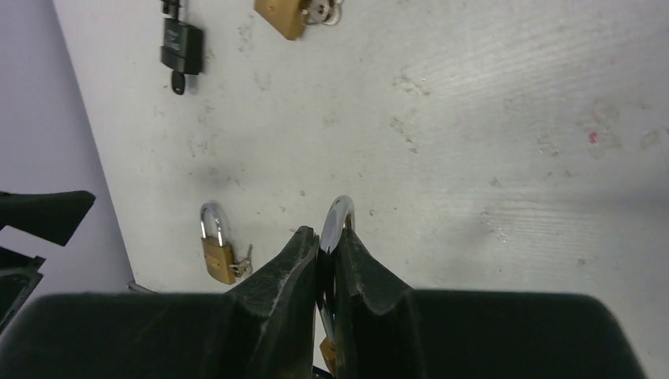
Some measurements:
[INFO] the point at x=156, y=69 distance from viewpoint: 0.459 m
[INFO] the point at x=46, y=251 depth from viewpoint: 0.692 m
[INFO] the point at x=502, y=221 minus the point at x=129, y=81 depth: -0.322 m
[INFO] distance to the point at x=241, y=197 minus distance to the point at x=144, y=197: -0.211 m
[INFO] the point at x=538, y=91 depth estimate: 0.178 m
